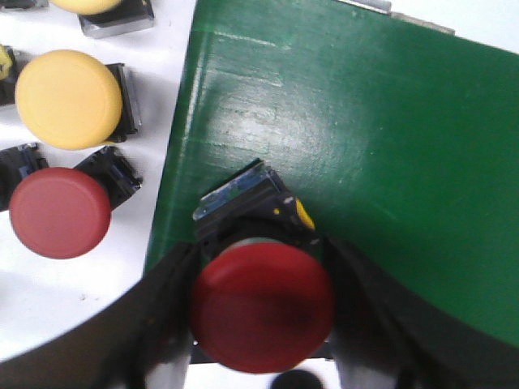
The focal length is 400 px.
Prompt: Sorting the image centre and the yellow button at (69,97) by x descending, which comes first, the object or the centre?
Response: the centre

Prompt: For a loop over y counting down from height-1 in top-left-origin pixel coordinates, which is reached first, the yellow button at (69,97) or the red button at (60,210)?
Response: the red button

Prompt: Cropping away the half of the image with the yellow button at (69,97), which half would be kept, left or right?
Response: right

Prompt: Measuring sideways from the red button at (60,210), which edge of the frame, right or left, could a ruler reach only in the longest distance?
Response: right

